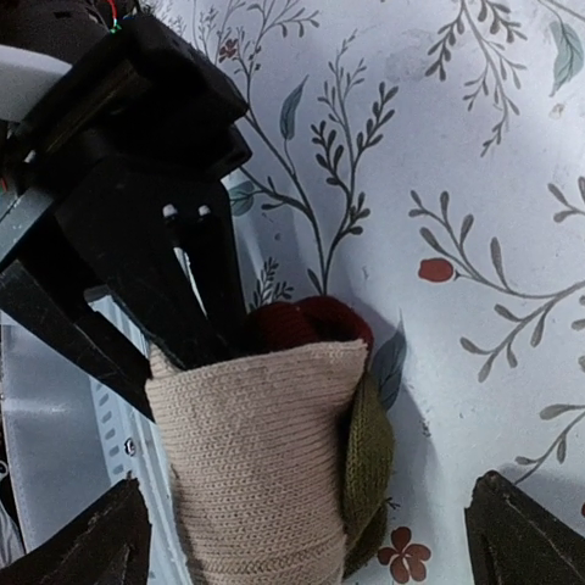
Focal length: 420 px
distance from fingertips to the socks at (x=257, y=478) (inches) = 0.7
